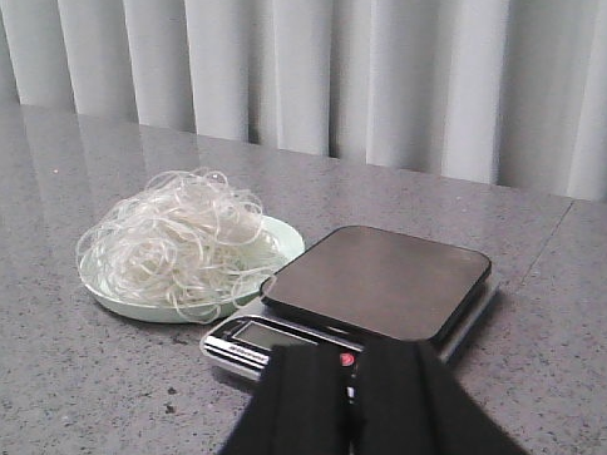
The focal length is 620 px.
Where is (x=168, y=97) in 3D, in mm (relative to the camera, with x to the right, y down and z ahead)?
(-218, -211, 1015)

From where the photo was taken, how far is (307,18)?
808 millimetres

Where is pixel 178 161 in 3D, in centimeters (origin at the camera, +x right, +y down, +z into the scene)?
(-16.9, -9.1, 85.2)

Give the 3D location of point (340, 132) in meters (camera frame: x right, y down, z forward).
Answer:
(0.052, -0.135, 0.871)

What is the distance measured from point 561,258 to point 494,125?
0.22 meters

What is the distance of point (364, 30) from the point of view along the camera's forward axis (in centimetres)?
79.4

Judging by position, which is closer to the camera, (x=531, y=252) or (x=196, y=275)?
(x=196, y=275)

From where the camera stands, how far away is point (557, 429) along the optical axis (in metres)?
0.36

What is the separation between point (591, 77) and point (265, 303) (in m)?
0.45

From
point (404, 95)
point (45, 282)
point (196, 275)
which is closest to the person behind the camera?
point (196, 275)

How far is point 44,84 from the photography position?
1114 mm

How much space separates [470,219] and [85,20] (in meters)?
0.74

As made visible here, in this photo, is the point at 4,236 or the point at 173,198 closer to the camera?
the point at 173,198

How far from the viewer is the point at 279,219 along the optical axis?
2.159 ft

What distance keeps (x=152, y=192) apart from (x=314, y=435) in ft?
1.51

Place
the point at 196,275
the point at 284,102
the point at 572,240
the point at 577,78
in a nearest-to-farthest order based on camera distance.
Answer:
the point at 196,275 < the point at 572,240 < the point at 577,78 < the point at 284,102

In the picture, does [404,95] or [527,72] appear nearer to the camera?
[527,72]

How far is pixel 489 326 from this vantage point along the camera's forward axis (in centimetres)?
46.1

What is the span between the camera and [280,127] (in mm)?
889

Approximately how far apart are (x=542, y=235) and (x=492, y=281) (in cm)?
15.7

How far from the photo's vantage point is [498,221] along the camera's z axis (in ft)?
2.11

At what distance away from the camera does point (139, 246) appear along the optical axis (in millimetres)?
471

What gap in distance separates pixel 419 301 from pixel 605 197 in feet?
1.27
